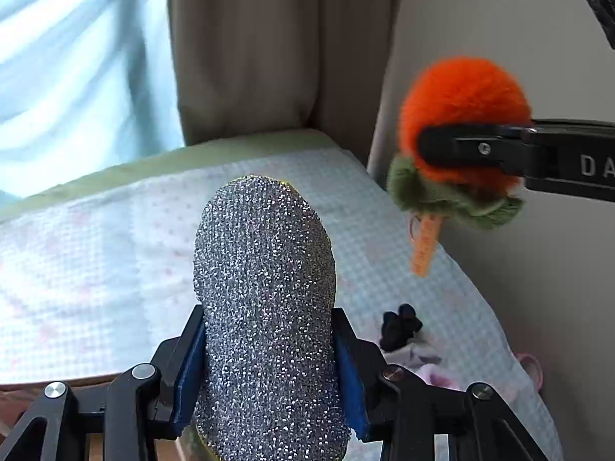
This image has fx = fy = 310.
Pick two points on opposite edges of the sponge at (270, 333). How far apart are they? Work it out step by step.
Real span ≈ 4.0 cm
Edges: (205, 339), (331, 328)
Span in pixels = √((331 − 205)² + (339 − 328)²) = 126 px
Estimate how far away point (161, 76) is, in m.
0.796
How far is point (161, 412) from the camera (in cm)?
6.6
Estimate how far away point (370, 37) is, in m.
0.656
